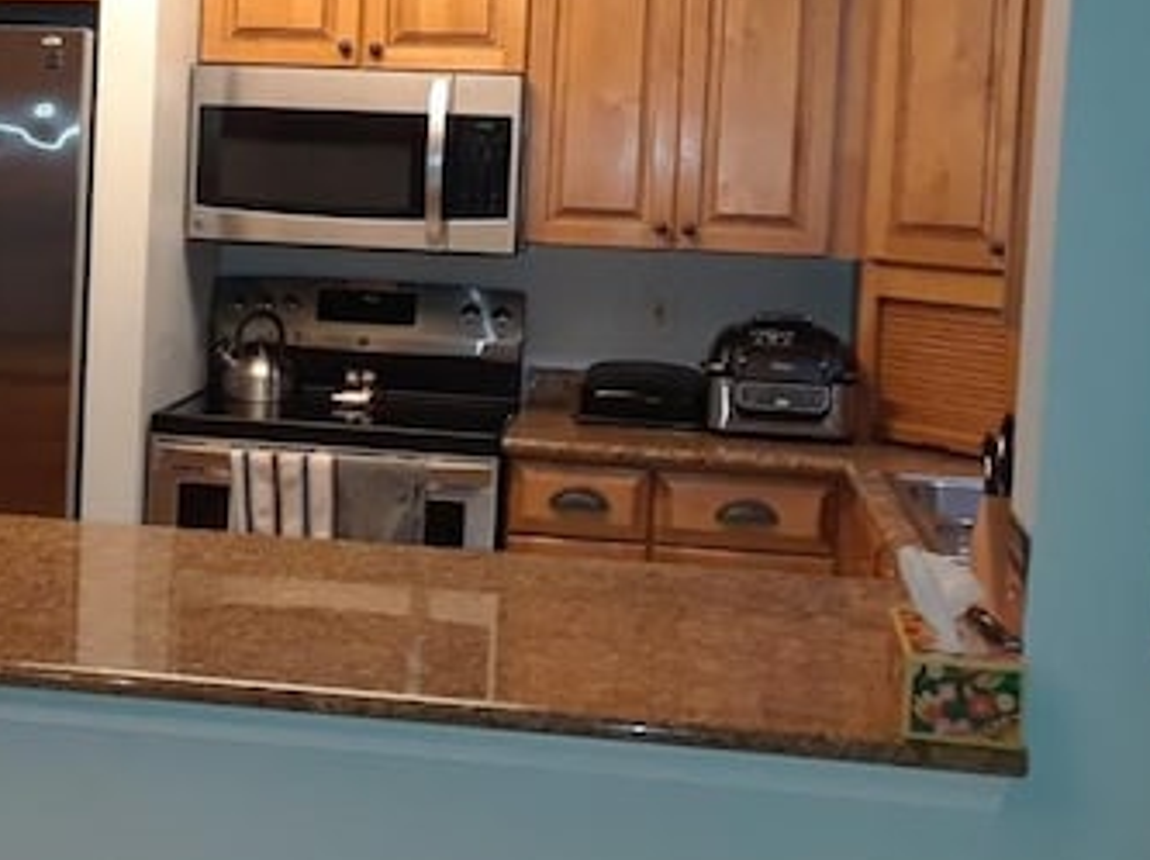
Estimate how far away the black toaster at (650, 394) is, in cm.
405.9
